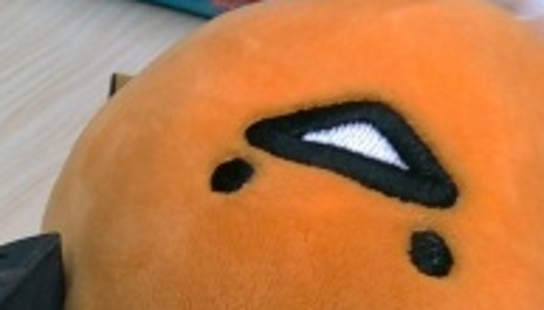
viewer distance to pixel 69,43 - 27.2 centimetres.
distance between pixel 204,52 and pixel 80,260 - 3.6 centimetres.
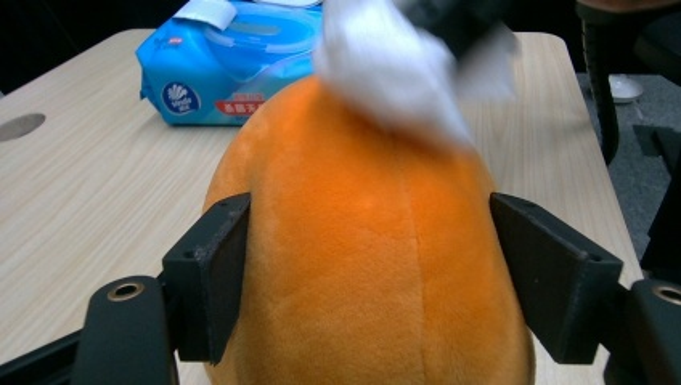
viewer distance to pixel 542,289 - 7.4 centimetres.
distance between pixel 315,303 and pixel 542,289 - 4.8 centimetres.
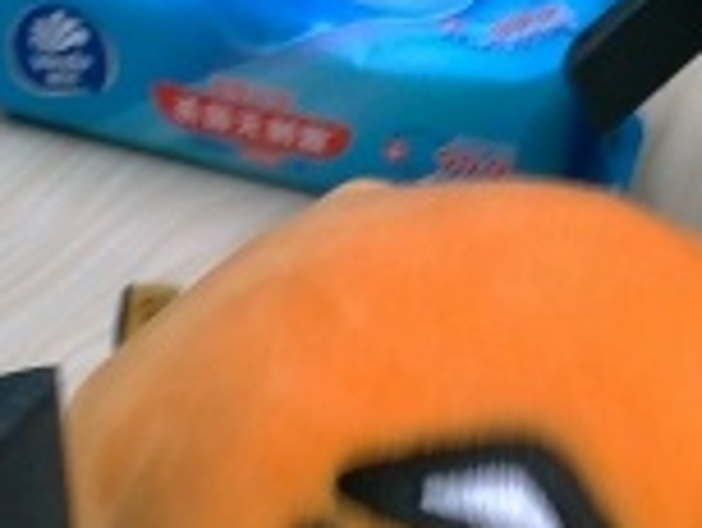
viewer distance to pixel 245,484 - 9.4 centimetres.
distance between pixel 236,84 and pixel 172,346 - 18.8 centimetres.
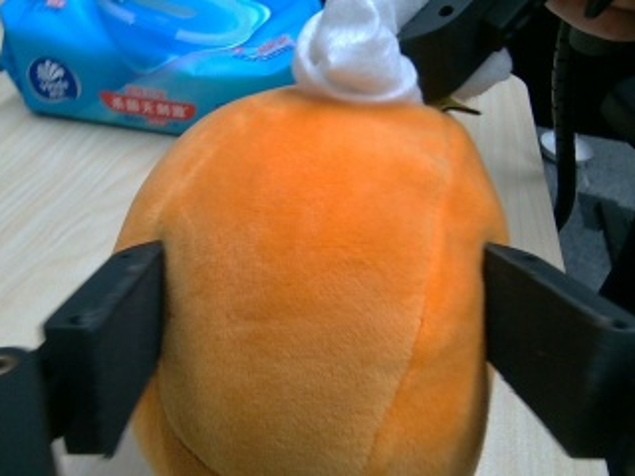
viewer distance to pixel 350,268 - 7.4 centimetres.
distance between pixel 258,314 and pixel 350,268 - 1.7 centimetres.
